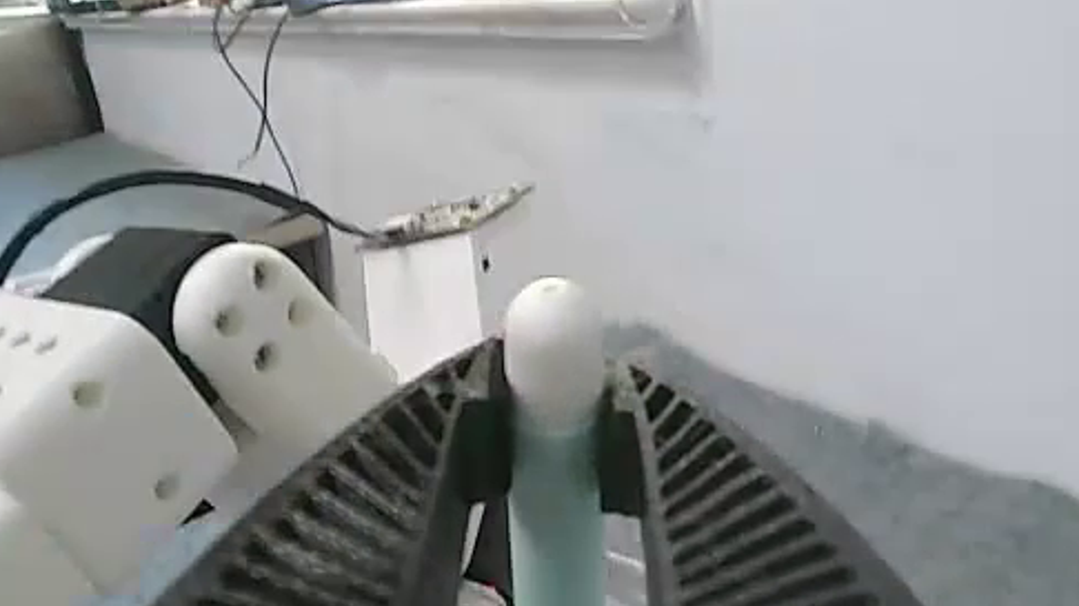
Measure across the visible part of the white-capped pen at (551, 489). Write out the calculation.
Actual size ≈ 1.1 cm
Endpoints: (511, 489), (598, 489)
Size in the image = 598 − 511 = 87 px
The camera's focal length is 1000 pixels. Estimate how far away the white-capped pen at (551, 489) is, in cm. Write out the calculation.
Distance = focal length × actual size ÷ size in the image = 1000 × 1.1 ÷ 87 = 12.6 cm
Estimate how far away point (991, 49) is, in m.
0.515
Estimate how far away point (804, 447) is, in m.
0.580
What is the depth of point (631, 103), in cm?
75.7
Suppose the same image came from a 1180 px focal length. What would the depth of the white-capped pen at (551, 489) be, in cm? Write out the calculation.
Distance = focal length × actual size ÷ size in the image = 1180 × 1.1 ÷ 87 = 14.9 cm
